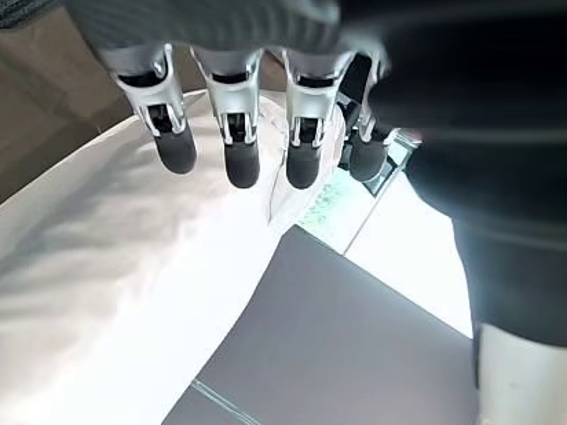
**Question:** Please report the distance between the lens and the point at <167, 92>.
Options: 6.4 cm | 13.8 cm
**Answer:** 13.8 cm

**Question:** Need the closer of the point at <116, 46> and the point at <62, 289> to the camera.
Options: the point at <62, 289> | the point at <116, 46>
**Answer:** the point at <116, 46>

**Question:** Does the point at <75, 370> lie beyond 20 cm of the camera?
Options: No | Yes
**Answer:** Yes

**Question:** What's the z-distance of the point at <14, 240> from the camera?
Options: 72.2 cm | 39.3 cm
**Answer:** 39.3 cm

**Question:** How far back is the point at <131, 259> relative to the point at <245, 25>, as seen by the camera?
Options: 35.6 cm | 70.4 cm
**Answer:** 35.6 cm

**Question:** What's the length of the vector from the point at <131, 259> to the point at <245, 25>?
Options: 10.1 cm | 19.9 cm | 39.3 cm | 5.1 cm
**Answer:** 39.3 cm

